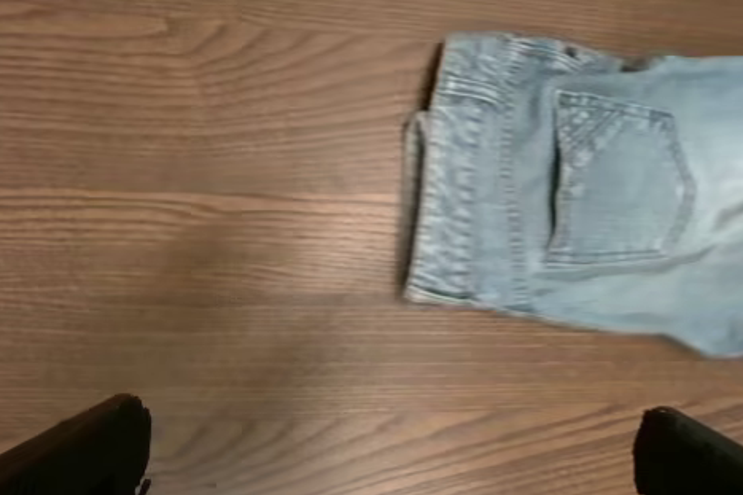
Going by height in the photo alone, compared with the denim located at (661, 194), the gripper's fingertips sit lower.
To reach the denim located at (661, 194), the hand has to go right.
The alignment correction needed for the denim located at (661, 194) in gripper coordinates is 0.210 m right and 0.075 m down.
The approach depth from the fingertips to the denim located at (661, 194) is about 0.315 m.
